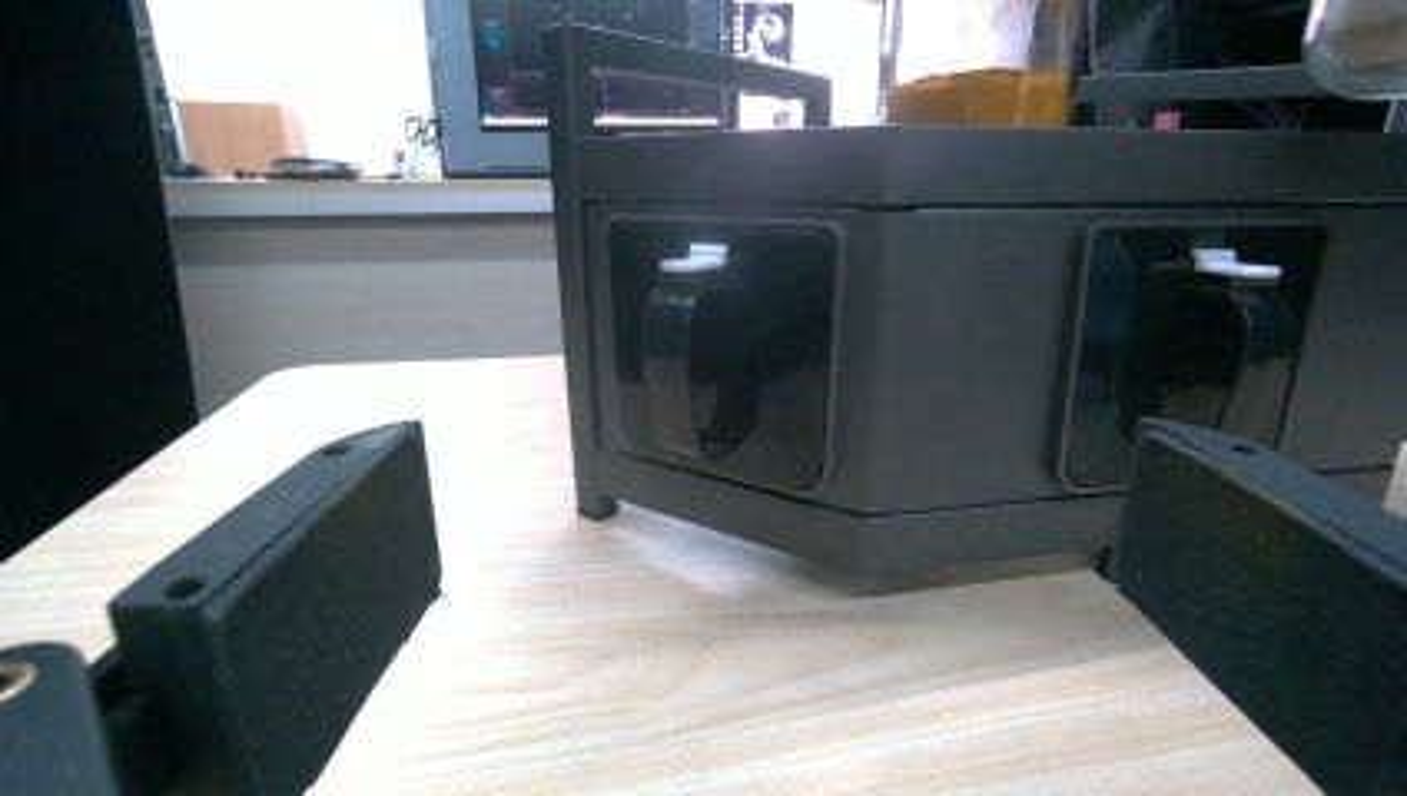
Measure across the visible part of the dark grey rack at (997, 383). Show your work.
True span ~ 15.9 cm
Opposite edges: (935, 565), (993, 131)
Span in pixels = sqrt((993 - 935)**2 + (565 - 131)**2) = 438 px
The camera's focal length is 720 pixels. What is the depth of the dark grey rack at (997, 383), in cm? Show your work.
Depth = focal length * true span / span in pixels = 720 * 15.9 / 438 = 26.1 cm
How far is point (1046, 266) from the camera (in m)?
0.258
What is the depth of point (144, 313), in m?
1.128
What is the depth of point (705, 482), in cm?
31.3
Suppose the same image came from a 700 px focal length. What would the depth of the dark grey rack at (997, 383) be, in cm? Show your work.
Depth = focal length * true span / span in pixels = 700 * 15.9 / 438 = 25.4 cm
